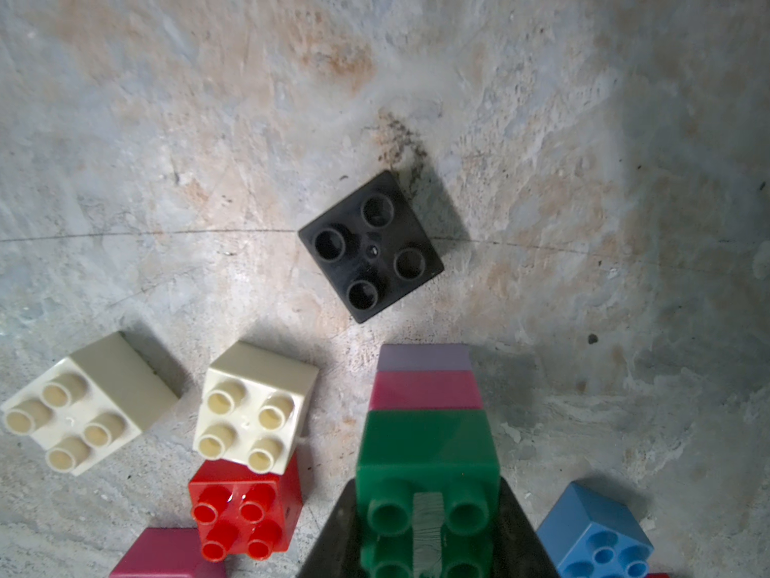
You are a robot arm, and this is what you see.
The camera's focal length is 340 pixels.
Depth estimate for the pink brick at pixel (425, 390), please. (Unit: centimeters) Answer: 9.9 centimeters.
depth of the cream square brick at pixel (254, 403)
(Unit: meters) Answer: About 0.111 meters from the camera.
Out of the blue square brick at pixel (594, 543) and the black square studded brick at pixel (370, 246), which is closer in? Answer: The black square studded brick.
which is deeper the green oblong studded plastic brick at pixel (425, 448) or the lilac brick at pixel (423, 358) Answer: It would be the lilac brick.
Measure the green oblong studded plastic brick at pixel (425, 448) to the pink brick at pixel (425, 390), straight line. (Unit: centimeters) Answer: It's about 2.3 centimeters.
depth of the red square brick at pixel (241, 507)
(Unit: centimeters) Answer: Roughly 11.8 centimeters.
